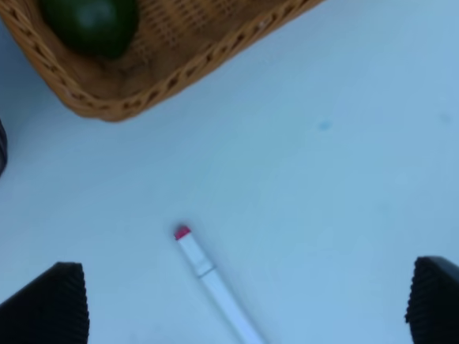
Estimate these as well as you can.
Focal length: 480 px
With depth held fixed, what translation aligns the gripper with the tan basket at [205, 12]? Left: 2.4 cm / up: 3.5 cm.
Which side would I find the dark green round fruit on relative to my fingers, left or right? Left.
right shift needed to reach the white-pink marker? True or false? False.
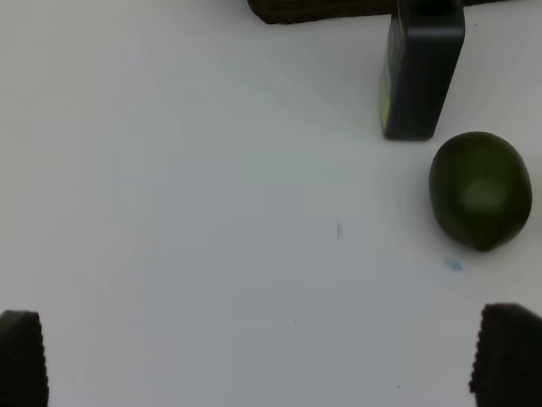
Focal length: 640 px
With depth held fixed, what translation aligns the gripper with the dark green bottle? Right: 10.4 cm / up: 0.5 cm.
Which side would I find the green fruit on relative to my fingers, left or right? Right.
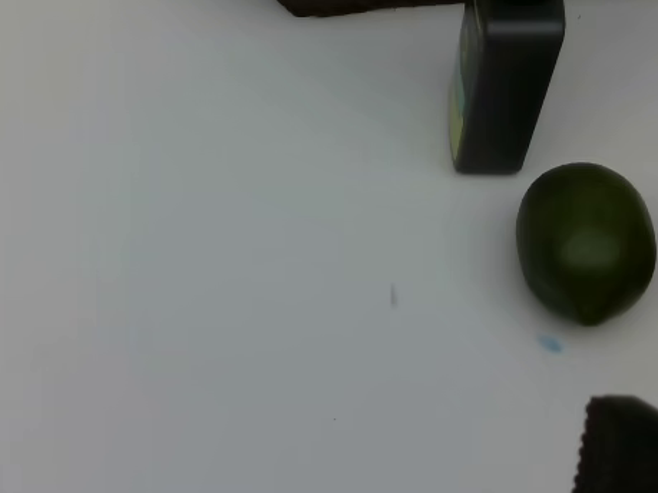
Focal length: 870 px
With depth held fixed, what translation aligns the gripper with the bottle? Right: 10.4 cm / up: 0.2 cm.
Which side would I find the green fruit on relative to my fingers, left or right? Right.
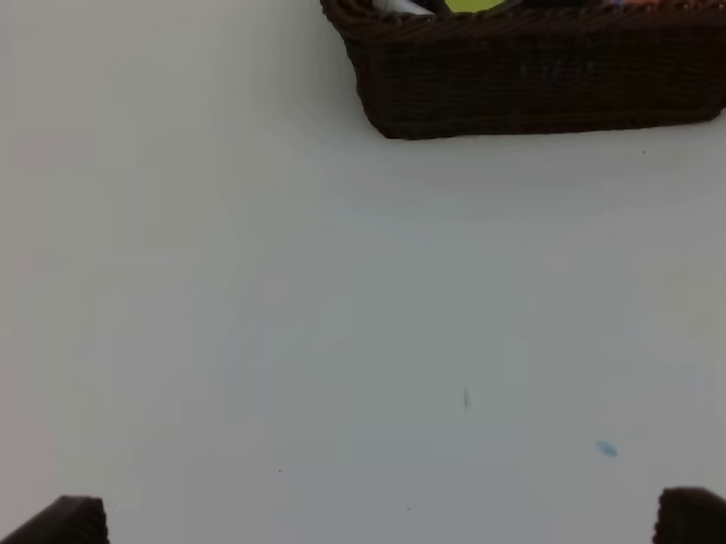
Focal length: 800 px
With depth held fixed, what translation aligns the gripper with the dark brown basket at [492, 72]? Right: 8.1 cm / up: 2.2 cm.
